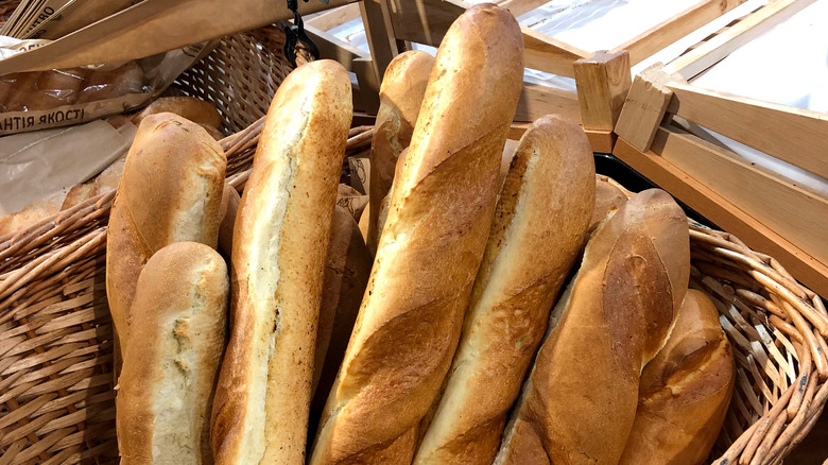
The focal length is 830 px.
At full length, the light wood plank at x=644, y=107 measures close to 8.8 cm.
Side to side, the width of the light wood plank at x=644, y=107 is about 4.2 cm.
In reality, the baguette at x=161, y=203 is 8.0 cm wide.
